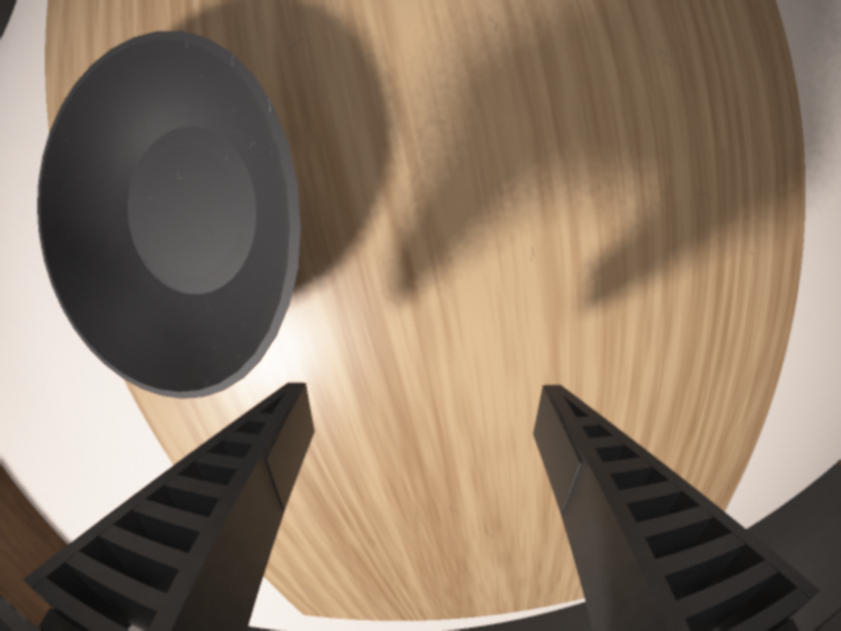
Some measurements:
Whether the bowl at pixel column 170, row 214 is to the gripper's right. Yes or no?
no
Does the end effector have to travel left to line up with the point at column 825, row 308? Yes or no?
no
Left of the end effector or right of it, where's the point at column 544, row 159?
right
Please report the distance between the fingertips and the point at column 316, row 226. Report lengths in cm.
7.5 centimetres
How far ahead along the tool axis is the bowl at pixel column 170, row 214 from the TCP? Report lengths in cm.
4.1 centimetres
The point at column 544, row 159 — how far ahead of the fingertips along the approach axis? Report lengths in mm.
41 millimetres
